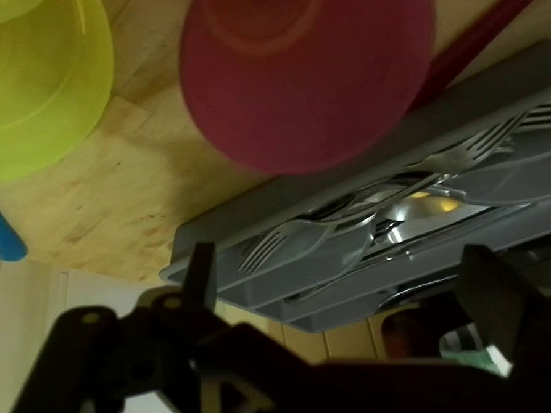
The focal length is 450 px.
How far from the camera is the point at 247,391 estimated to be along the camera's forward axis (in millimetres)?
83

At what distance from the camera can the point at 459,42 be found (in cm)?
25.1

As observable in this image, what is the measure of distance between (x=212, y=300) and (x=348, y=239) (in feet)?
0.889

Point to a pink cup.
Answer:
(308, 104)

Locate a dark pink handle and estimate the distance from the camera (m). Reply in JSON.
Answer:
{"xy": [482, 35], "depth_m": 0.246}

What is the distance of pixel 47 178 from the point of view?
0.955 feet

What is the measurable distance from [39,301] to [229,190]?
62.97 inches

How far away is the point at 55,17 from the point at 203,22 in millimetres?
65

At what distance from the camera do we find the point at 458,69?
0.264 m

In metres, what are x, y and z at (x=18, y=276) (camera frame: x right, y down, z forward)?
(-0.953, 0.260, 1.630)

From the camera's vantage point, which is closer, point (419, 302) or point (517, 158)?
point (517, 158)

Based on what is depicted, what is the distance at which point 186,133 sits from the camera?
278mm

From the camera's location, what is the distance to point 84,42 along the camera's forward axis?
0.673 ft

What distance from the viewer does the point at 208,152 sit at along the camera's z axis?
296 mm

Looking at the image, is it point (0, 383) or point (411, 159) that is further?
point (0, 383)

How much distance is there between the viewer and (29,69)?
0.708 ft

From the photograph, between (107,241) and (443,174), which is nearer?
(443,174)

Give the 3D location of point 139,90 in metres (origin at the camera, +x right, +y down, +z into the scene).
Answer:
(-0.074, -0.063, 0.242)
